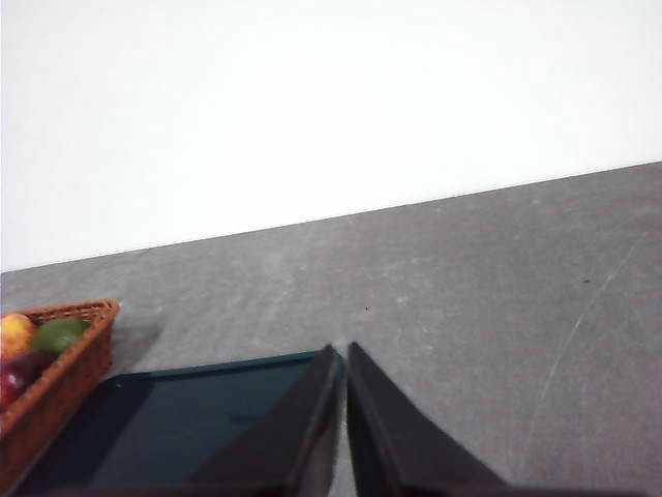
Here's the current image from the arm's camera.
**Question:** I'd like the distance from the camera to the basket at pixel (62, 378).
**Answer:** Looks like 44.5 cm.

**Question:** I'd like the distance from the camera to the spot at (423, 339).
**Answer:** Looks like 44.3 cm.

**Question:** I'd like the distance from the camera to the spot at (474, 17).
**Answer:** Looks like 62.8 cm.

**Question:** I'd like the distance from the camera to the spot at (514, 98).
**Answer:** Looks like 66.6 cm.

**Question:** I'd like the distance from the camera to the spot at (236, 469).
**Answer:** Looks like 7.0 cm.

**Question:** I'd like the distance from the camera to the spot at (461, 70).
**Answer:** Looks like 65.8 cm.

